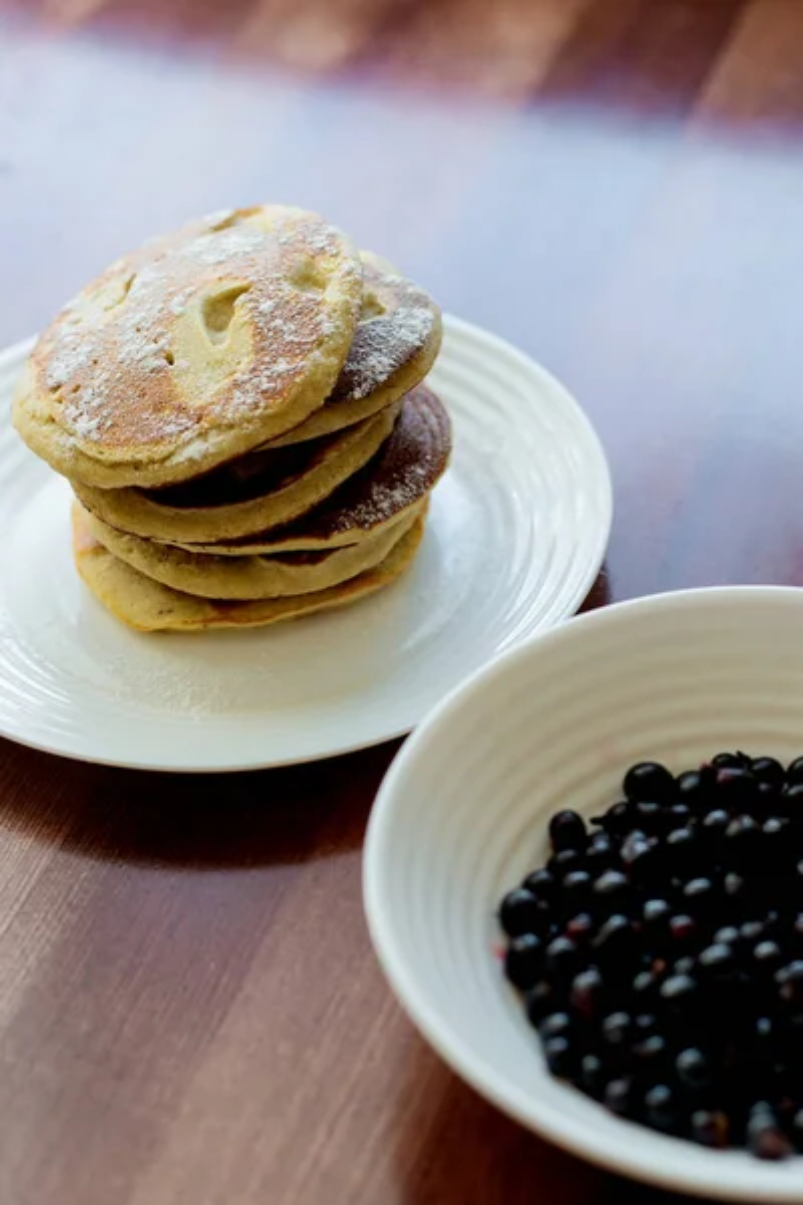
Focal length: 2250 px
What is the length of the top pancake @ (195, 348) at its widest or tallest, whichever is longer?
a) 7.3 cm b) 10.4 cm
b
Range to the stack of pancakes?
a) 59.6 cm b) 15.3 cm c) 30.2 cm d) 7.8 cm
a
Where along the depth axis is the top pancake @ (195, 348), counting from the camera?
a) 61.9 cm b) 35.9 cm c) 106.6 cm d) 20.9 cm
a
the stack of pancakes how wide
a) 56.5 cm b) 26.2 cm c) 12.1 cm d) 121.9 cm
c
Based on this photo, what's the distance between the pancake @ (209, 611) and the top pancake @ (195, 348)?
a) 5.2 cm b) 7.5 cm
b
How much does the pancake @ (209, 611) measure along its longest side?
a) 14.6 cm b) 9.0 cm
b
